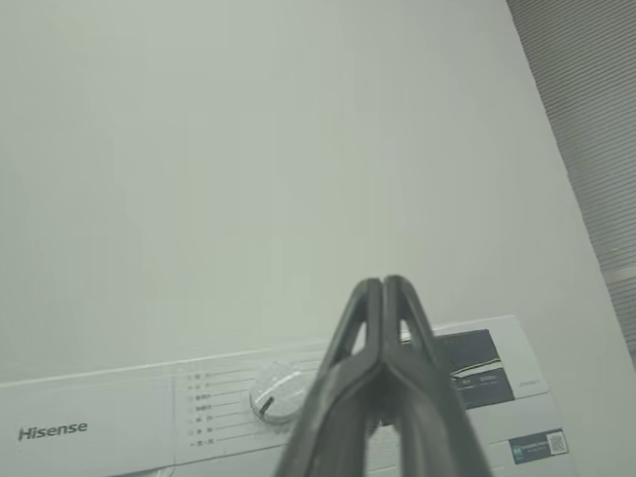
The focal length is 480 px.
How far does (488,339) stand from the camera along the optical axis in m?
0.535

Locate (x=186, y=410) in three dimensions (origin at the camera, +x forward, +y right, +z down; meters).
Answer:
(0.466, -0.123, 0.163)

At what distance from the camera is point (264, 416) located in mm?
469

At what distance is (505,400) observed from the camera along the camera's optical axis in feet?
1.629

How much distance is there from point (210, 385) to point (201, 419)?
0.032m

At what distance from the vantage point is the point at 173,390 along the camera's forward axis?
47.4 cm

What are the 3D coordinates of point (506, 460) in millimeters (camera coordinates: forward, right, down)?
(466, 196, 234)

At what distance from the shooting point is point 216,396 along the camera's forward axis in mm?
476

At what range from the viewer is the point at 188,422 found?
461 mm

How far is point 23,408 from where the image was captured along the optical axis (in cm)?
45.1

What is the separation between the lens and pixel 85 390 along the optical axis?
0.464 metres

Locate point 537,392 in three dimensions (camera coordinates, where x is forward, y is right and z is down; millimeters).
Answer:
(500, 244, 174)

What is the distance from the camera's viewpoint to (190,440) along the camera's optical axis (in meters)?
0.454
